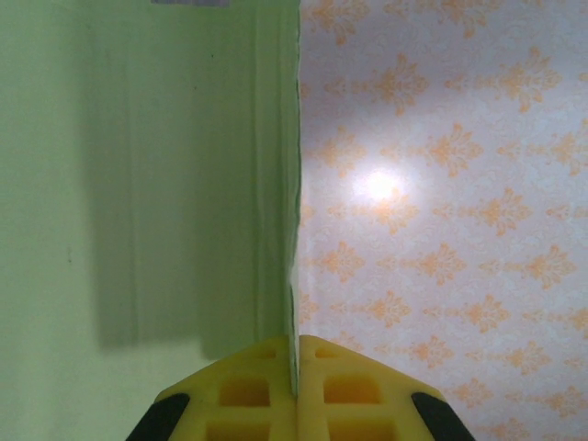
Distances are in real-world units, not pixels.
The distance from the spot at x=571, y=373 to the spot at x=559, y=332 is 7.3 centimetres.
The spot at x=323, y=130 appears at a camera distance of 40.3 centimetres.
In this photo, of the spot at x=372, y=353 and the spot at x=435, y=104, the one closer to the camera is the spot at x=435, y=104.
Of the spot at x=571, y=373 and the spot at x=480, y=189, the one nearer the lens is the spot at x=480, y=189.
